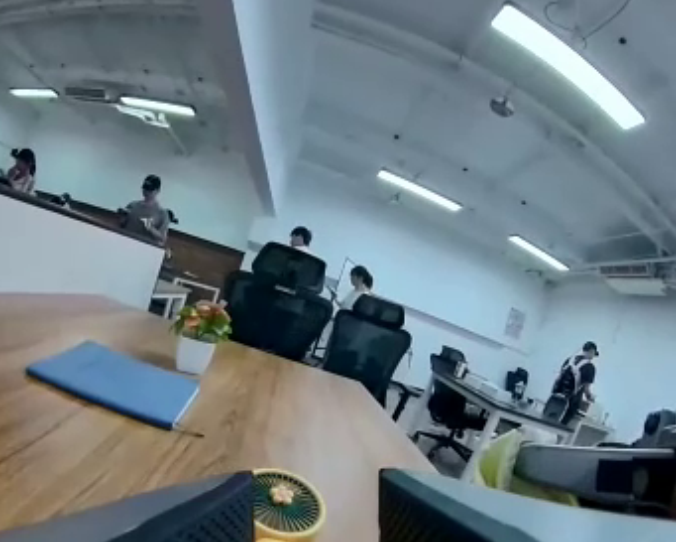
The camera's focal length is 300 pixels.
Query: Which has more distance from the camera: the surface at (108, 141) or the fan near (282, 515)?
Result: The surface at (108, 141).
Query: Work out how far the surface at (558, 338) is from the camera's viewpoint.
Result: Approximately 5.28 m.
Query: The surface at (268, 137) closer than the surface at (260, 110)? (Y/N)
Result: N.
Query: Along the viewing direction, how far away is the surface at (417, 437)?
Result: Approximately 2.94 m.
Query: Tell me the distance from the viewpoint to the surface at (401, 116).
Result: Approximately 3.81 m.
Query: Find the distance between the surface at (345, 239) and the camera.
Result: Approximately 5.34 m.
